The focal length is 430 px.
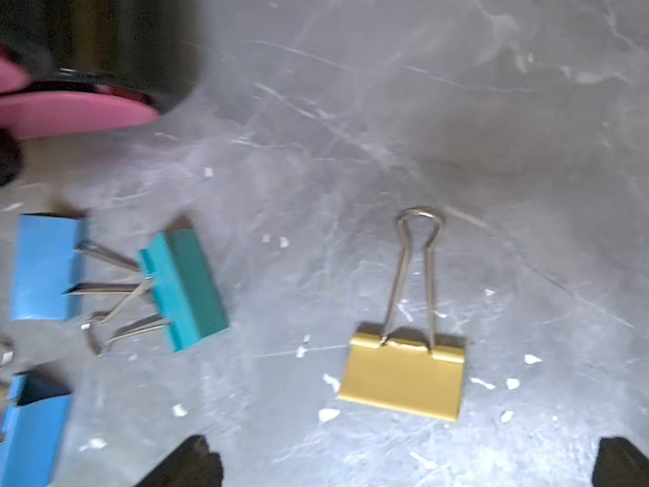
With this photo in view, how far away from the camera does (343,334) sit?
8.21 inches

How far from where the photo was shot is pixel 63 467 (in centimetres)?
27.5

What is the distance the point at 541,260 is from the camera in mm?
173

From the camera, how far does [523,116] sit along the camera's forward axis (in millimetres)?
172

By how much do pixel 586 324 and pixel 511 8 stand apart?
0.130 meters

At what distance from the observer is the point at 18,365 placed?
284 mm

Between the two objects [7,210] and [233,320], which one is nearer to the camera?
[233,320]

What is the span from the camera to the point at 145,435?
253 millimetres

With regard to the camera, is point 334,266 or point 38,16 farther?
point 334,266

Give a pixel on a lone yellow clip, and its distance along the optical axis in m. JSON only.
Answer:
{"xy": [402, 376], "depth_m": 0.187}

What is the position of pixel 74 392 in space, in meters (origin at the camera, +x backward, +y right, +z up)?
(-0.270, -0.132, -0.074)

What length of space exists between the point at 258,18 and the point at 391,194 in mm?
107

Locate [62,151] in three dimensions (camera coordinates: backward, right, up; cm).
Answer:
(-26.7, -14.2, 4.9)

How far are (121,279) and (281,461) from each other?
12.2 centimetres

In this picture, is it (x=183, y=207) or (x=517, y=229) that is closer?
(x=517, y=229)

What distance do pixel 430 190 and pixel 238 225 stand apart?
9.8 cm

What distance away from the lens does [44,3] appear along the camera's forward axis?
6.31 inches

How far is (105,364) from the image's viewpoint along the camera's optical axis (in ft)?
0.857
